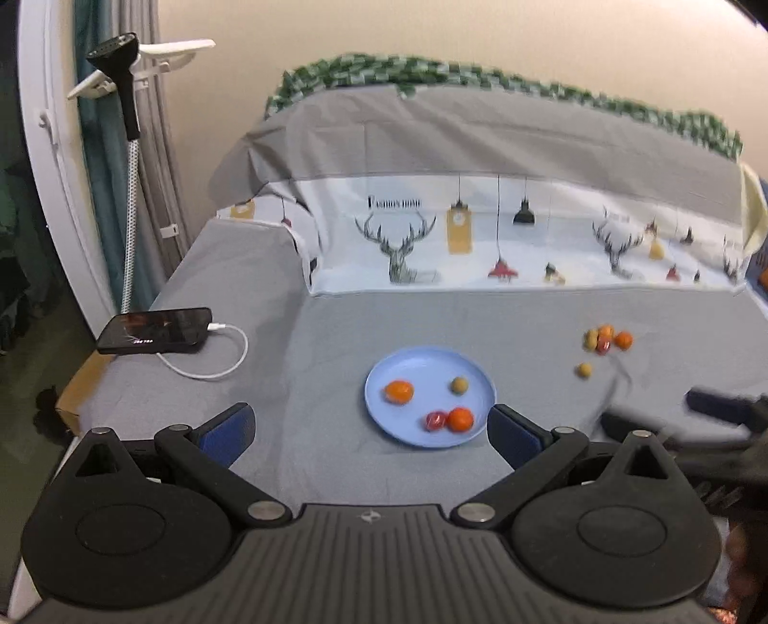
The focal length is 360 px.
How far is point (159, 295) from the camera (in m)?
0.48
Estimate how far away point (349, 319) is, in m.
0.70
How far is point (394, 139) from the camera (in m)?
0.76
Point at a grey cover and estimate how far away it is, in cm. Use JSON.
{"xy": [361, 131], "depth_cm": 75.0}
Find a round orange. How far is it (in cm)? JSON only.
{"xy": [622, 341], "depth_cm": 60.5}
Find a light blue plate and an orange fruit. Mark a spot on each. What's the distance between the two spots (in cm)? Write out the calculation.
Light blue plate: pixel (430, 369), depth ≈ 58.3 cm
Orange fruit: pixel (398, 390), depth ≈ 52.2 cm
Offset across the image ≈ 6.2 cm
Depth offset = 58.3 − 52.2 = 6.1 cm
Distance = √(offset across the image² + depth offset²) = √(6.2² + 6.1²) = 8.7 cm
